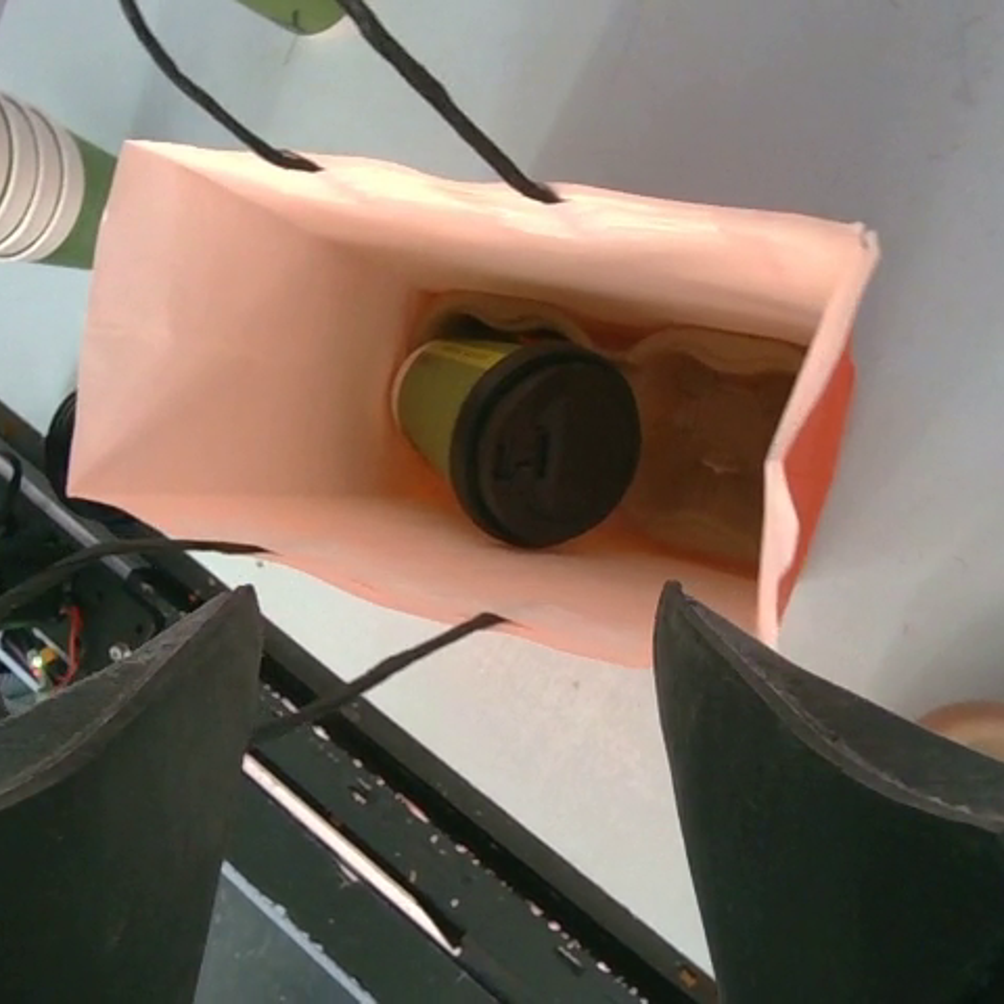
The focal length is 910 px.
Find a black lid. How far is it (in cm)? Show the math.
Position in the image: (544, 444)
Endpoints: (452, 445), (639, 445)
Apparent size = 639 − 452 = 187 px
Physical size ≈ 8.4 cm
Depth = focal length × physical size / apparent size = 910 × 8.4 / 187 = 40.9 cm
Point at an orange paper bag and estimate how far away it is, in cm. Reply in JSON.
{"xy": [275, 270], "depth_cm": 34.3}
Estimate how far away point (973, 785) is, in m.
0.073
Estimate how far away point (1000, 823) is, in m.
0.058
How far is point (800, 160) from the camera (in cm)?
44.5
